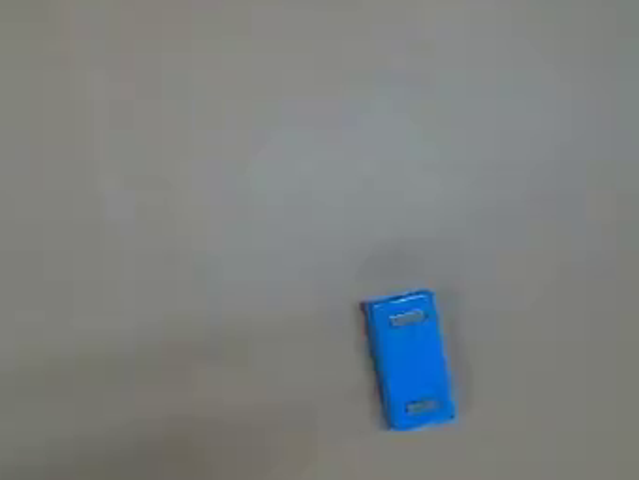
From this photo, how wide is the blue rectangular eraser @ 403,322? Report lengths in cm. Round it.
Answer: 6 cm
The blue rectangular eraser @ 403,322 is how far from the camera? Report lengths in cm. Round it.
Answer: 59 cm
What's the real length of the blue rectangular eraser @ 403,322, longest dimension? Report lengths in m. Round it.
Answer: 0.11 m
